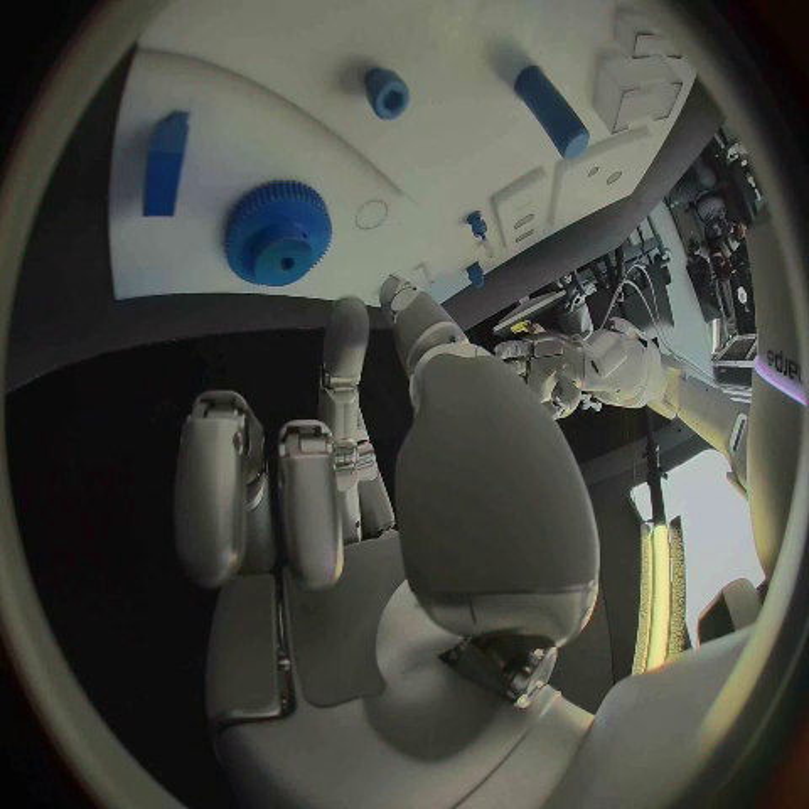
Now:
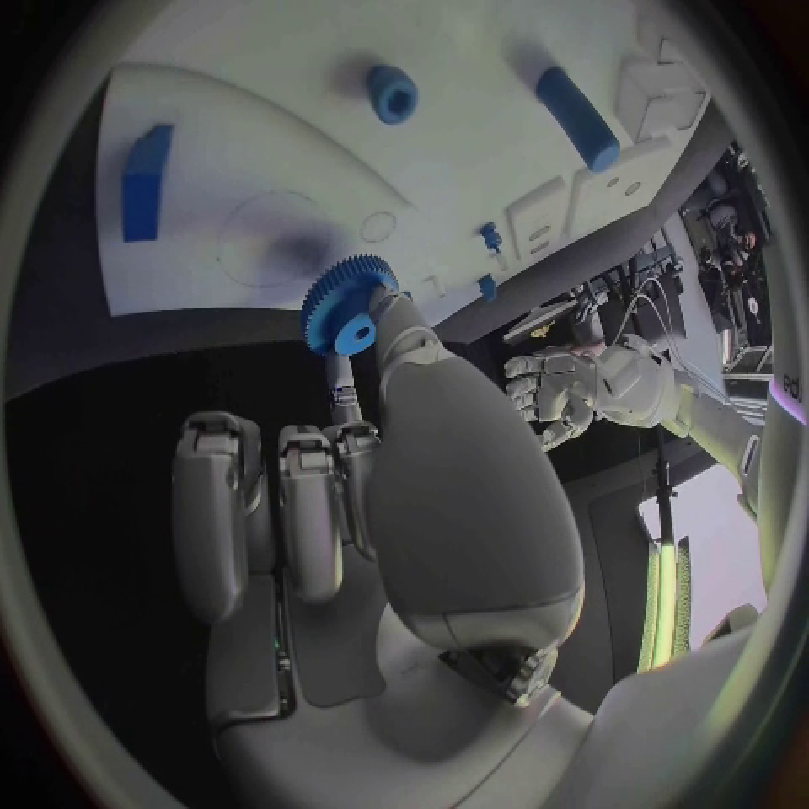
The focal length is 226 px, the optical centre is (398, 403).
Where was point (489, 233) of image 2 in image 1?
[475, 221]
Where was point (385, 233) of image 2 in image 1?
[377, 220]
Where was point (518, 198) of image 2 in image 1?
[502, 187]
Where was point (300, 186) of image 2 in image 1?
[304, 175]
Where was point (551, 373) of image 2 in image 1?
[541, 356]
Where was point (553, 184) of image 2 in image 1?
[535, 174]
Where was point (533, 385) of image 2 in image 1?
[523, 368]
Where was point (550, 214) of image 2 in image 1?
[533, 203]
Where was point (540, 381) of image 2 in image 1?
[529, 365]
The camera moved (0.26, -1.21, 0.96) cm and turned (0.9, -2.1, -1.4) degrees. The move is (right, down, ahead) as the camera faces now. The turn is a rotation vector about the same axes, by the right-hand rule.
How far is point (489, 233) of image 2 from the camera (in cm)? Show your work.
Match in image 1: (475, 221)
Lens distortion: too large to triangulate
Depth ≈ 16.3 cm
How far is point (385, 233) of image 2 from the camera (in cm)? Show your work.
Match in image 1: (377, 220)
Lens distortion: too large to triangulate
Depth ≈ 13.6 cm
